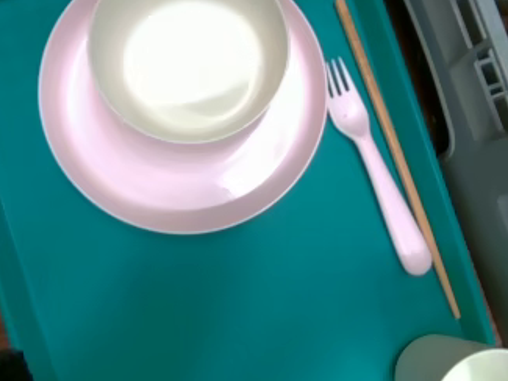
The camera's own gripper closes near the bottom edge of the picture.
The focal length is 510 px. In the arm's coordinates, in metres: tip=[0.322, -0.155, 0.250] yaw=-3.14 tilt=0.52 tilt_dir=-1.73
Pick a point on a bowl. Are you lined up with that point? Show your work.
Bowl: at (188, 27)
Going straight down, the gripper lands at: (237, 270)
Offset right in the image ~ -0.036 m
Offset up in the image ~ 0.162 m
Image right, in the arm's axes = (cos(yaw), sin(yaw)) = (cos(-3.14), sin(-3.14)) = (-1.000, -0.002)
Image up, in the arm's axes = (-sin(yaw), cos(yaw)) = (0.002, -1.000)
Move = offset right * image right + offset up * image up = -0.036 * (-1.000, -0.002) + 0.162 * (0.002, -1.000) = (0.036, -0.162) m
Target = tip + move = (0.322, -0.155) + (0.036, -0.162) = (0.358, -0.317) m
Length of the move = sqrt(0.036**2 + (-0.162)**2) = 0.166 m
Lined up (within 0.02 m)? 0.166 >= 0.02, so no
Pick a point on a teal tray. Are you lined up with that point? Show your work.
Teal tray: at (213, 342)
Going straight down, the gripper lands at: (237, 270)
Offset right in the image ~ -0.016 m
Offset up in the image ~ -0.049 m
Image right, in the arm's axes = (cos(yaw), sin(yaw)) = (cos(-3.14), sin(-3.14)) = (-1.000, -0.002)
Image up, in the arm's axes = (-sin(yaw), cos(yaw)) = (0.002, -1.000)
Move = offset right * image right + offset up * image up = -0.016 * (-1.000, -0.002) + (-0.049) * (0.002, -1.000) = (0.016, 0.049) m
Target = tip + move = (0.322, -0.155) + (0.016, 0.049) = (0.338, -0.106) m
Length of the move = sqrt(0.016**2 + 0.049**2) = 0.052 m
Lined up (within 0.02 m)? 0.052 >= 0.02, so no
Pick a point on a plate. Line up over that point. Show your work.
Plate: at (174, 188)
Going straight down, the gripper lands at: (237, 270)
Offset right in the image ~ -0.044 m
Offset up in the image ~ 0.054 m
Image right, in the arm's axes = (cos(yaw), sin(yaw)) = (cos(-3.14), sin(-3.14)) = (-1.000, -0.002)
Image up, in the arm's axes = (-sin(yaw), cos(yaw)) = (0.002, -1.000)
Move = offset right * image right + offset up * image up = -0.044 * (-1.000, -0.002) + 0.054 * (0.002, -1.000) = (0.044, -0.054) m
Target = tip + move = (0.322, -0.155) + (0.044, -0.054) = (0.366, -0.209) m
Length of the move = sqrt(0.044**2 + (-0.054)**2) = 0.070 m
Lined up before moving (within 0.02 m)? 0.070 >= 0.02, so no
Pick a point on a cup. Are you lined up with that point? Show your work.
Cup: at (455, 373)
Going straight down, the gripper lands at: (237, 270)
Offset right in the image ~ 0.115 m
Offset up in the image ~ -0.049 m
Image right, in the arm's axes = (cos(yaw), sin(yaw)) = (cos(-3.14), sin(-3.14)) = (-1.000, -0.002)
Image up, in the arm's axes = (-sin(yaw), cos(yaw)) = (0.002, -1.000)
Move = offset right * image right + offset up * image up = 0.115 * (-1.000, -0.002) + (-0.049) * (0.002, -1.000) = (-0.115, 0.049) m
Target = tip + move = (0.322, -0.155) + (-0.115, 0.049) = (0.207, -0.106) m
Length of the move = sqrt((-0.115)**2 + 0.049**2) = 0.125 m
Lined up (within 0.02 m)? 0.125 >= 0.02, so no
